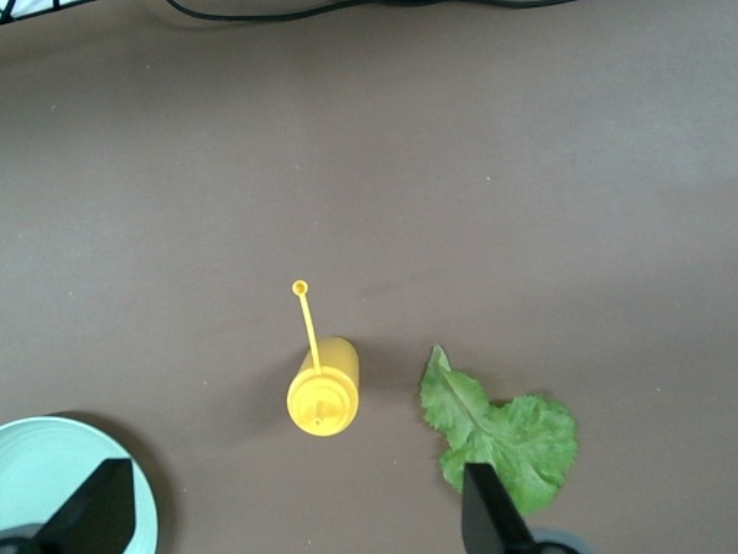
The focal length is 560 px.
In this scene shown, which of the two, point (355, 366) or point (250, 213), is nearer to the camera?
point (355, 366)

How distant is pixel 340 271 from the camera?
508 mm

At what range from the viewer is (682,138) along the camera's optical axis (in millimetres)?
508

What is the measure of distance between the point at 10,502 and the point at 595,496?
540 mm

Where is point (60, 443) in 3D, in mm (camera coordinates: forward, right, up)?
(503, -286, -154)

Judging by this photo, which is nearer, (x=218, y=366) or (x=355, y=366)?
(x=355, y=366)

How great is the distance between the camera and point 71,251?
0.505 meters

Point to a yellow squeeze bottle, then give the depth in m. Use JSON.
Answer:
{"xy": [324, 393], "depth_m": 0.360}

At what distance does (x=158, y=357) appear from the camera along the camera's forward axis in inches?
20.04

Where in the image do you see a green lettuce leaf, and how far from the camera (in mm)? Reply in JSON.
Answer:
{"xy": [503, 443], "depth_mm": 504}

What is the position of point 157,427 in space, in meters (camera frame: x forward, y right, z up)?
(0.511, -0.197, -0.139)

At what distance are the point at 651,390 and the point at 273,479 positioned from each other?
0.352 metres

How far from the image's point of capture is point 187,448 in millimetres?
512

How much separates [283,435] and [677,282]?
38.1 cm

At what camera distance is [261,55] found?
50.1cm

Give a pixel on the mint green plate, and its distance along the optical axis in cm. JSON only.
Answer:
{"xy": [3, 502], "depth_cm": 50.6}

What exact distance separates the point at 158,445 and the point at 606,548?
0.422 metres

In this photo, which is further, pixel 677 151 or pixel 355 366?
pixel 677 151

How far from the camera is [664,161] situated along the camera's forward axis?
50.9cm

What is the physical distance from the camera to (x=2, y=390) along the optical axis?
1.667 ft
